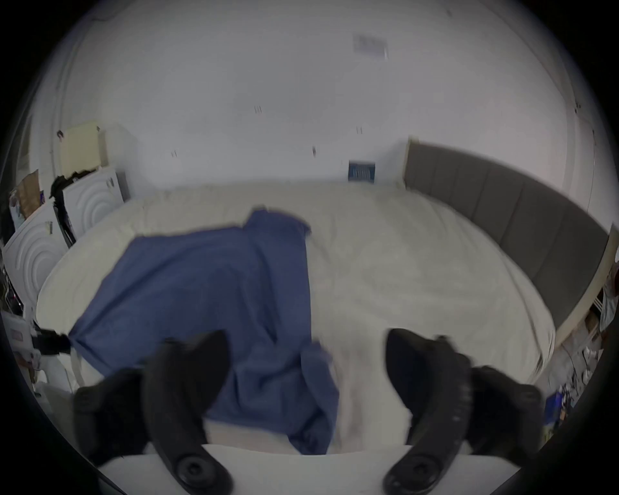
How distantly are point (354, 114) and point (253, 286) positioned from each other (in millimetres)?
1092

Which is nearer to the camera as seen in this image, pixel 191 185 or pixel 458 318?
pixel 458 318

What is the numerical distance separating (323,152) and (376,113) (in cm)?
42.1

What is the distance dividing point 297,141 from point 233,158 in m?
0.42

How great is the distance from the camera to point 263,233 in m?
0.45

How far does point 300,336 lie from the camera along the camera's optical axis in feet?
0.82

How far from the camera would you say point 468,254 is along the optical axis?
0.38 m

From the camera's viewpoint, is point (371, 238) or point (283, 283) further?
point (371, 238)

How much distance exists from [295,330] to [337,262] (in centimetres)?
17.8

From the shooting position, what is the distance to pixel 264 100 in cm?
81.8

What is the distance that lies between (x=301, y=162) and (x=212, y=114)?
2.191 feet

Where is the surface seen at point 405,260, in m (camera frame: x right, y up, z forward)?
(0.222, -0.029, 0.389)

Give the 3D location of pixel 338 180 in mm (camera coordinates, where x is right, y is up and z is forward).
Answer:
(185, 435, 1119)

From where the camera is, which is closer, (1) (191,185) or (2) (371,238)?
(2) (371,238)

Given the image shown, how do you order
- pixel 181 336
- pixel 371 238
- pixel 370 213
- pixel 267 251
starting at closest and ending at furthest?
1. pixel 181 336
2. pixel 267 251
3. pixel 371 238
4. pixel 370 213

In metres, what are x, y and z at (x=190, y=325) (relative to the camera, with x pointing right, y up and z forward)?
(-0.203, -0.131, 0.251)

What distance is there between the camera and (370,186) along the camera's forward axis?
2.901ft

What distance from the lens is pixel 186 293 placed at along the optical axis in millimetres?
302

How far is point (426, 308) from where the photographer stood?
0.920ft

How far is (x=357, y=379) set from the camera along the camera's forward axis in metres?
0.20

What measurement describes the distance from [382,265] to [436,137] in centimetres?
120.4

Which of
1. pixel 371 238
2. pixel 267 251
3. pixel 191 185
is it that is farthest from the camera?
pixel 191 185

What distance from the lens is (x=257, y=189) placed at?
84.1 cm
